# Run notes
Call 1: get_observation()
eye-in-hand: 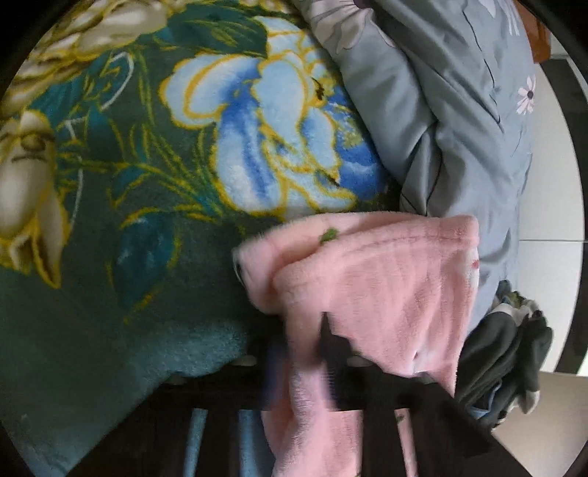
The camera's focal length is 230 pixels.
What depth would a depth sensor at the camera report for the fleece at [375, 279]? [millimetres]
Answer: Around 130 mm.
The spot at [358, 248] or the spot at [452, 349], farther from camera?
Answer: The spot at [452, 349], I'd say.
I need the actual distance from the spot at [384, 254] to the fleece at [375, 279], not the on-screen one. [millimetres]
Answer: That's roughly 17 mm.
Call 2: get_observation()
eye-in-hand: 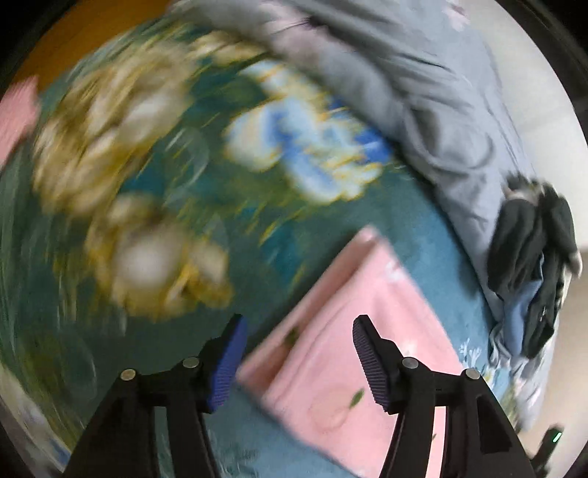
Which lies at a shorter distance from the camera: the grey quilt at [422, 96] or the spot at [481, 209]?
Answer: The closer one is the grey quilt at [422, 96].
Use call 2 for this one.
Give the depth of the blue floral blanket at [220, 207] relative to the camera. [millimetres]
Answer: The blue floral blanket at [220, 207] sits about 184 mm away.
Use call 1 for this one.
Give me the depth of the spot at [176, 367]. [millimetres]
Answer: Roughly 103 mm from the viewpoint.
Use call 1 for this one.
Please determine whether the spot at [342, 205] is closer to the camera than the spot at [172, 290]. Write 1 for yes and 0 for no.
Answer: 0
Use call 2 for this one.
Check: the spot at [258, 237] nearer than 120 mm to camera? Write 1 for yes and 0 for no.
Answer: 0
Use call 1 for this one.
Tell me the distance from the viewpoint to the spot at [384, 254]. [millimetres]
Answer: The depth is 131 mm.
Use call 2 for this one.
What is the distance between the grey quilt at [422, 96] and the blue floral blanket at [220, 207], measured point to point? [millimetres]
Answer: ~279 mm
